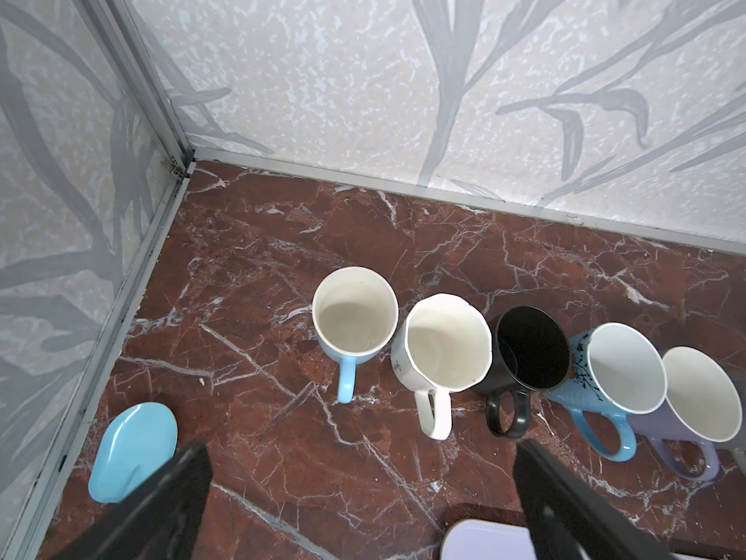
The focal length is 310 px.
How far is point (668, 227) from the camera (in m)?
0.541
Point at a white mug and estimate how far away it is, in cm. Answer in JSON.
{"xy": [440, 354], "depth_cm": 34.4}
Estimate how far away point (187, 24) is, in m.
0.346
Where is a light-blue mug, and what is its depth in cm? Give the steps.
Position in the image: (621, 346)
Opposite edges: (582, 434), (638, 331)
Apparent size = sqrt((638 - 582)^2 + (434 - 331)^2) = 117 px
Physical size ≈ 11.8 cm
Distance = focal length * physical size / apparent size = 310 * 11.8 / 117 = 31.3 cm
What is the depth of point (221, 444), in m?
0.332
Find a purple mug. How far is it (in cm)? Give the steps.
Position in the image: (698, 415)
Opposite edges: (663, 461), (718, 365)
Apparent size = sqrt((718 - 663)^2 + (461 - 365)^2) = 111 px
Physical size ≈ 11.6 cm
Distance = focal length * physical size / apparent size = 310 * 11.6 / 111 = 32.4 cm
